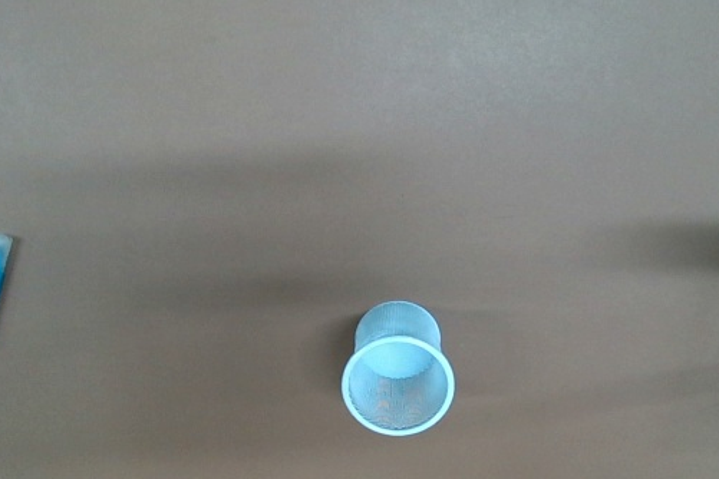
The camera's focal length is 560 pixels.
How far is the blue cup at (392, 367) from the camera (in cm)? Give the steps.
Physical size ≈ 12.0 cm
Edge pixels: (373, 307), (413, 433)
Apparent size = √((413 − 373)² + (433 − 307)²) = 132 px
Depth = focal length × physical size ÷ apparent size = 560 × 12.0 ÷ 132 = 50.9 cm
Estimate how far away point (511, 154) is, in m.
0.476
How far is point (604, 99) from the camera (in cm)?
46.0
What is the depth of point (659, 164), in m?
0.477
